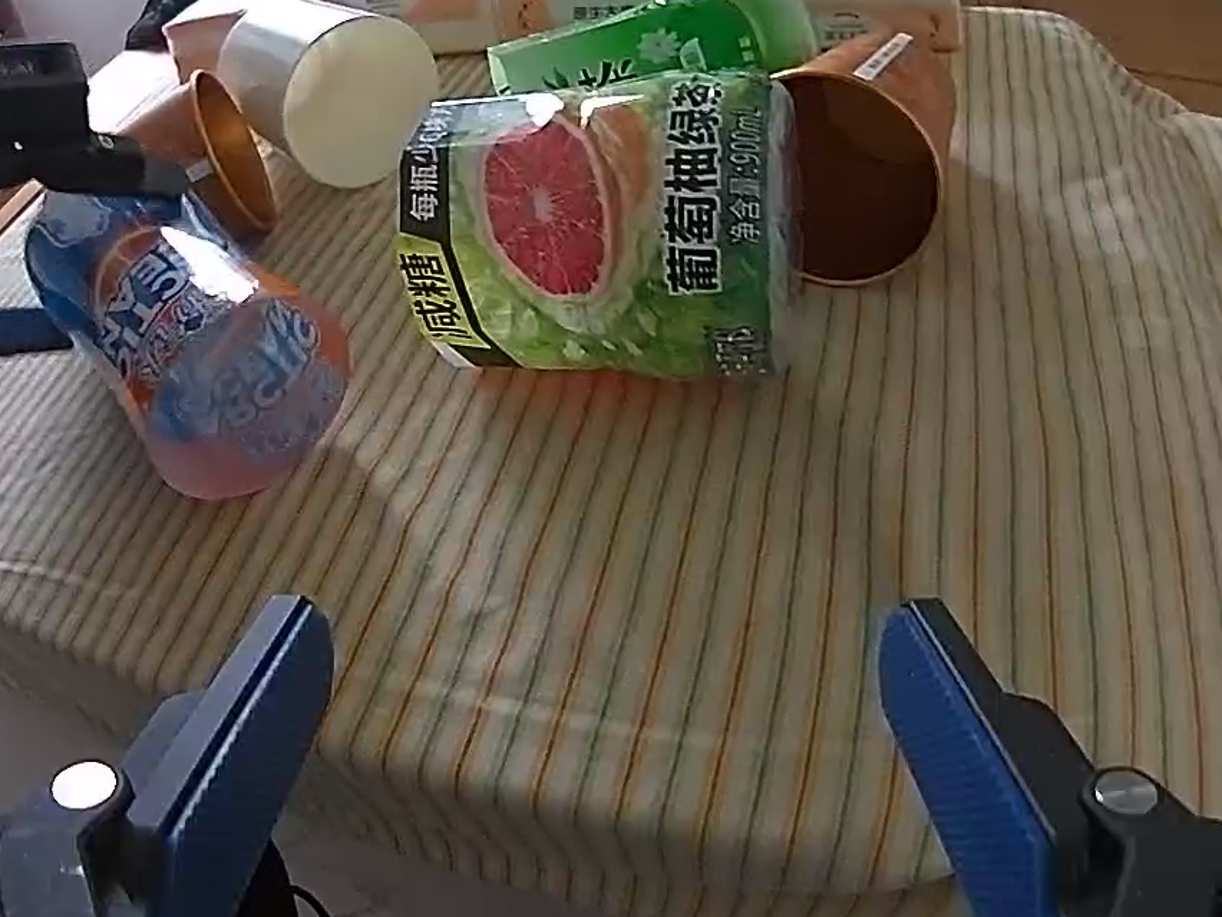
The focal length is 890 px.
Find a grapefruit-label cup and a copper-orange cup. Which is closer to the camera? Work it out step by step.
Grapefruit-label cup: pixel (617, 224), depth ~ 20.8 cm
Copper-orange cup: pixel (195, 127), depth ~ 30.7 cm
Compare the depths: 20.8 < 30.7
Closer: grapefruit-label cup
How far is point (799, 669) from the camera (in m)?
0.193
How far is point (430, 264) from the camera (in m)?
0.227
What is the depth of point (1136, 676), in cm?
16.6
